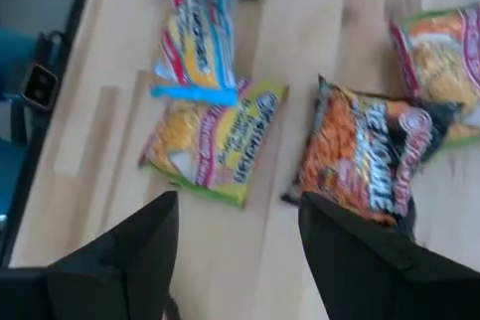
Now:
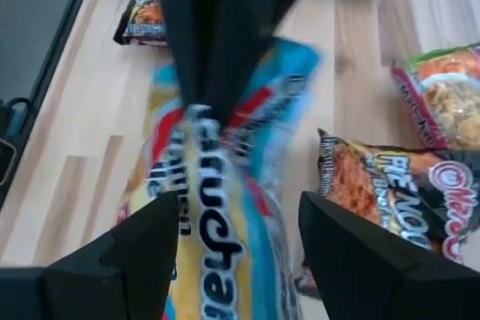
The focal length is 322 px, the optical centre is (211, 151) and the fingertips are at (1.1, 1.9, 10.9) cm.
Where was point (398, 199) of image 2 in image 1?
[372, 136]
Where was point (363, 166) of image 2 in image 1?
[350, 109]
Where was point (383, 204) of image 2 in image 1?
[360, 139]
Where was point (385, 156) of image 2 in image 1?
[368, 102]
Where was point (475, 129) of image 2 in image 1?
[444, 84]
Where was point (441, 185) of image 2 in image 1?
[407, 127]
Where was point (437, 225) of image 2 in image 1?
[397, 157]
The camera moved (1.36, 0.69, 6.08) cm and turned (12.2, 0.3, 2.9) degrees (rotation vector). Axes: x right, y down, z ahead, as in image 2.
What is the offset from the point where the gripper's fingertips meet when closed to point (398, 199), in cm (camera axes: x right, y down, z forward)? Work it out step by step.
In image 1: (372, 136)
Lens distortion: small
With the camera's turn undone = (372, 136) rotated by (-12.2, -0.3, -2.9) degrees = (372, 197)
Shift in x = 372 − 398 = -26 px
Pixels from centre = 372 − 211 = 161 px
Depth = (focal length × move right − pixels from centre × move ahead) / shift = (322 × 1.36 − 161 × 6.08) / (-26) = (437.92 − 978.88) / (-26) = -540.96 / (-26) = 20.8 cm
Right of the camera = (x − centre x) × depth / focal length = (398 − 211) × 20.8 / 322 = 12.1 cm
Down from the camera = (y − centre y) × depth / focal length = (199 − 151) × 20.8 / 322 = 3.1 cm
From the fingertips = (right, down, depth) − fingertips = (12.1, 3.1, 20.8) − (1.1, 1.9, 10.9) = (11.0, 1.2, 9.9) cm
If I closed now, would that point be between the fingertips? no
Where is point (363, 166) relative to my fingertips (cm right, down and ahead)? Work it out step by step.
In image 1: (350, 109)
Lens distortion: small, but the point shifts too little to triangulate reliably
Depth by eye ≈ 23.1 cm
Right of the camera = (x − centre x) × depth / focal length = (363 − 211) × 23.1 / 322 = 10.9 cm
Down from the camera = (y − centre y) × depth / focal length = (166 − 151) × 23.1 / 322 = 1.1 cm
From the fingertips = (right, down, depth) − fingertips = (10.9, 1.1, 23.1) − (1.1, 1.9, 10.9) = (9.8, -0.8, 12.2) cm
If I closed now, would that point be between the fingertips? no
